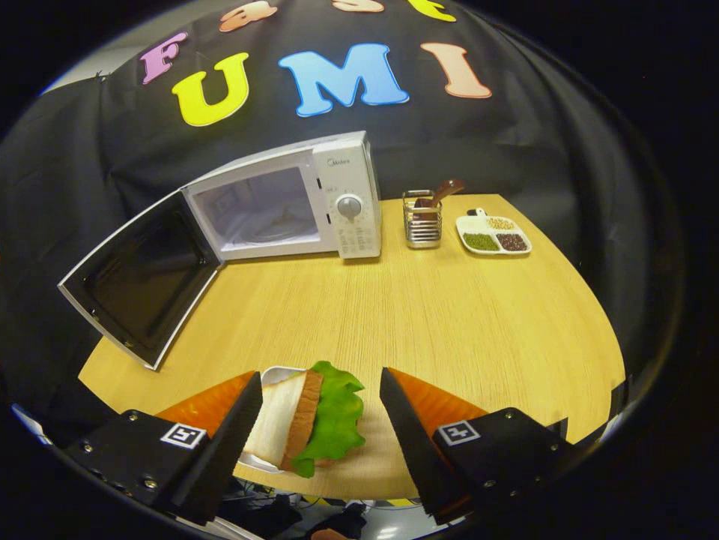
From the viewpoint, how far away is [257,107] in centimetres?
53.0

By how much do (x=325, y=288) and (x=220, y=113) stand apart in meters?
0.721

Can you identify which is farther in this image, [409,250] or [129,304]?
[409,250]

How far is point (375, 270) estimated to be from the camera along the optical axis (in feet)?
1.488

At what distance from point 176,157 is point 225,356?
81.9cm

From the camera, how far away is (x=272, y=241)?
1.683ft

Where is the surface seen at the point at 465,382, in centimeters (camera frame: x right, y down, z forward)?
(13.8, 15.5, 24.9)

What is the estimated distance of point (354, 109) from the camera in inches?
22.13

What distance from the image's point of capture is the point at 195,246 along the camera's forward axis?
0.440 metres

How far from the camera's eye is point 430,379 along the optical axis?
0.862 ft

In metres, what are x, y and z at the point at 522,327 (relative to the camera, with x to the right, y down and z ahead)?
(0.252, 0.094, 0.295)

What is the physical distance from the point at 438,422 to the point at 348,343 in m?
0.250

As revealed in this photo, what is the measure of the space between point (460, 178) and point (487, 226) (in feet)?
0.954

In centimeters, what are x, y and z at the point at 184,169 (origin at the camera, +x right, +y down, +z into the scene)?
(-61.4, -42.7, 63.0)

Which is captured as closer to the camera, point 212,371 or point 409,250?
point 212,371

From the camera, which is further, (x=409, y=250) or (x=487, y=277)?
(x=409, y=250)

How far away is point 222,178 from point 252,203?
0.392ft

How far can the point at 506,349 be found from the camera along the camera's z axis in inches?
10.76

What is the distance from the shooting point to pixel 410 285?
0.407 m

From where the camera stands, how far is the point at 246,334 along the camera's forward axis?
1.151ft

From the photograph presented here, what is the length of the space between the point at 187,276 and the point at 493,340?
57.4 centimetres
